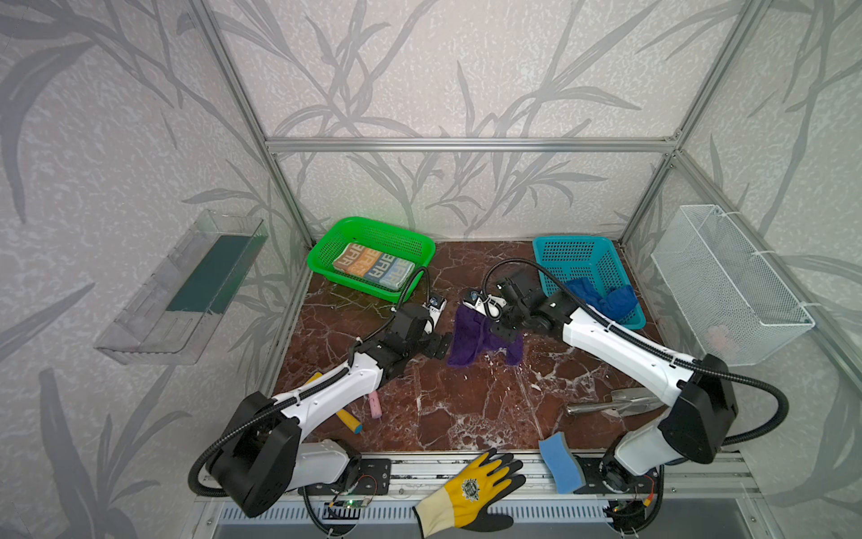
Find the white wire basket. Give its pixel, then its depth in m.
(741, 299), 0.634 m
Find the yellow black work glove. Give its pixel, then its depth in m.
(466, 502), 0.704 m
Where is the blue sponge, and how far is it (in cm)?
(565, 468), 73.1 cm
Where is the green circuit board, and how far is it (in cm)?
(335, 510), 73.7 cm
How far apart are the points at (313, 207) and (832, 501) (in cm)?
145.1
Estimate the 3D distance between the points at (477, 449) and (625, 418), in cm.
38.8
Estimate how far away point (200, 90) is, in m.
0.747
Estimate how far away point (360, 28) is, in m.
0.770
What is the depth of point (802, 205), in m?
0.650
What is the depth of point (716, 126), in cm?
85.5
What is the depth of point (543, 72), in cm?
84.6
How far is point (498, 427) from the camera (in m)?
0.826
